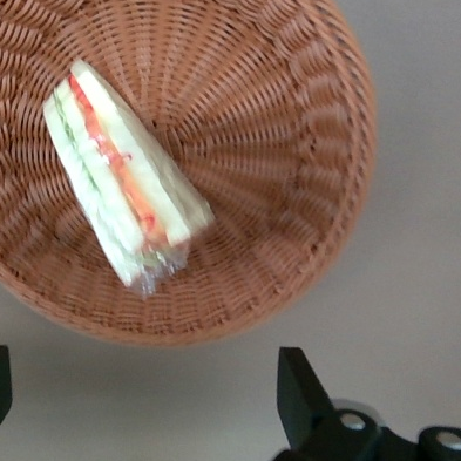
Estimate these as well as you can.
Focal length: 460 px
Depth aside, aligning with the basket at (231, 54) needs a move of five centimetres right and thirteen centimetres up.
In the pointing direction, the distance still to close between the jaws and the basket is eighteen centimetres.
